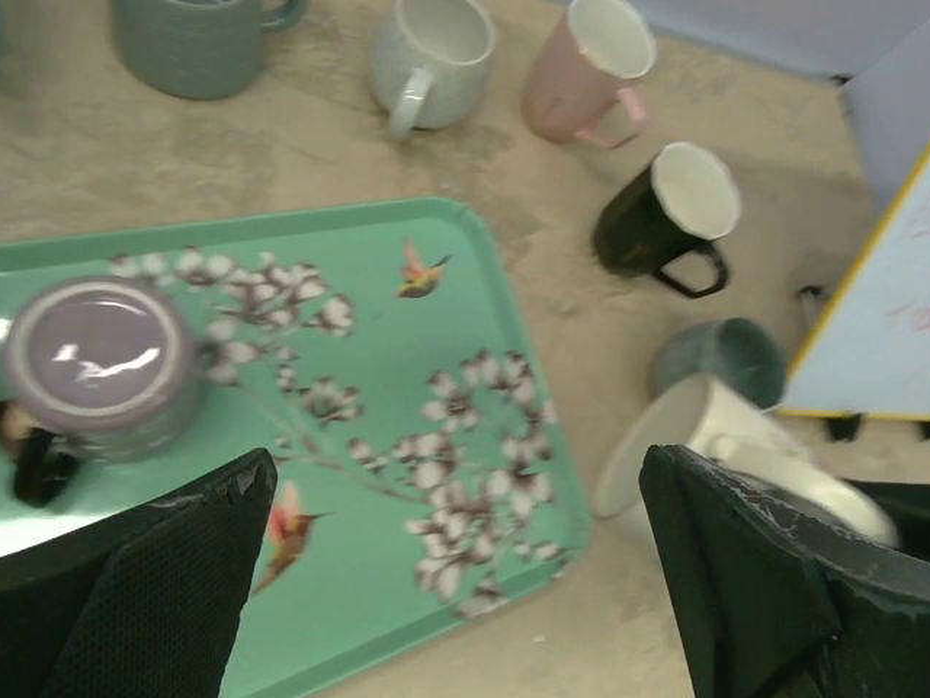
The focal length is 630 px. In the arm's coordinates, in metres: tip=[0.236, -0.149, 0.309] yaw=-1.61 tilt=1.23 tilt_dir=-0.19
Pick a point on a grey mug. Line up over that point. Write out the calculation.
Grey mug: pixel (189, 42)
Spot straight below the gripper: (315, 545)
Error right in the picture ≈ -0.125 m
Error up in the picture ≈ 0.310 m
Picture right, in the arm's axes = (cos(yaw), sin(yaw)) = (cos(-1.61), sin(-1.61)) = (-0.039, -0.999)
Picture up, in the arm's axes = (-sin(yaw), cos(yaw)) = (0.999, -0.039)
Move = error right × picture right + error up × picture up = -0.125 × (-0.039, -0.999) + 0.310 × (0.999, -0.039) = (0.315, 0.113) m
New position = tip + move = (0.236, -0.149) + (0.315, 0.113) = (0.551, -0.036) m
Length of the move = √(0.315² + 0.113²) = 0.335 m
Lined up to begin with (within 0.02 m)? 0.335 ≥ 0.02, so no
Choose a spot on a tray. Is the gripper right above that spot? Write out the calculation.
Tray: pixel (374, 371)
Spot straight below the gripper: (315, 545)
Error right in the picture ≈ 0.027 m
Error up in the picture ≈ 0.121 m
Picture right, in the arm's axes = (cos(yaw), sin(yaw)) = (cos(-1.61), sin(-1.61)) = (-0.039, -0.999)
Picture up, in the arm's axes = (-sin(yaw), cos(yaw)) = (0.999, -0.039)
Move = error right × picture right + error up × picture up = 0.027 × (-0.039, -0.999) + 0.121 × (0.999, -0.039) = (0.120, -0.032) m
New position = tip + move = (0.236, -0.149) + (0.120, -0.032) = (0.356, -0.181) m
Length of the move = √(0.120² + (-0.032)²) = 0.124 m
Lined up (within 0.02 m)? 0.124 ≥ 0.02, so no
